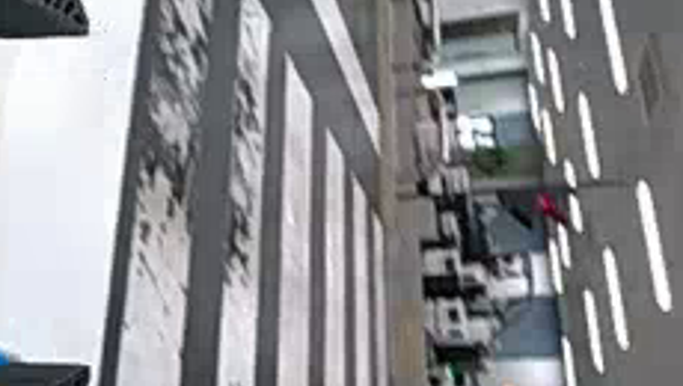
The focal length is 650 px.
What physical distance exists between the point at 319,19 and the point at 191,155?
2.859m

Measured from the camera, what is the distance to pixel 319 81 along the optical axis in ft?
16.672

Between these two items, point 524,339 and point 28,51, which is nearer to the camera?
point 28,51

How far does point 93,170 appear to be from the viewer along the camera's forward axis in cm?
57.6

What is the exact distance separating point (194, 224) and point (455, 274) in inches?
204.73

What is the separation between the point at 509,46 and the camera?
726.5 cm

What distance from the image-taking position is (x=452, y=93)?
24.904 ft

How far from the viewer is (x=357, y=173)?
19.284ft

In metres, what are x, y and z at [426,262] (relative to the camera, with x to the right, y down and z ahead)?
(0.976, 0.815, 7.579)

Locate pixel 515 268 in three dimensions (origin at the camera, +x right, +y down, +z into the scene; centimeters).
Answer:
(191.2, 83.9, 721.7)

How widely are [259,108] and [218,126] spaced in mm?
670

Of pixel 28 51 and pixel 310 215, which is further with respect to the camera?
pixel 310 215

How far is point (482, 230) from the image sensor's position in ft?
24.581

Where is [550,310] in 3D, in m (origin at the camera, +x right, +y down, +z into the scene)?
(2.243, 1.264, 7.021)

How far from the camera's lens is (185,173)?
2655 mm

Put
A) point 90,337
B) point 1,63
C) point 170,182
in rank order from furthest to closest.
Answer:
point 170,182 > point 90,337 > point 1,63

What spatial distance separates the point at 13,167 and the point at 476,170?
7.261m

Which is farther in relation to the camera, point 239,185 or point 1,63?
point 239,185

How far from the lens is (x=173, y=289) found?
2.442m

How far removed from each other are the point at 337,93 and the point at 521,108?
2.768m

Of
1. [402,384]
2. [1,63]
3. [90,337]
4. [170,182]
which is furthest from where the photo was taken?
[402,384]

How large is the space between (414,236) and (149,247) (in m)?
5.513

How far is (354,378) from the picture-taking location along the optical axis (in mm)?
5025
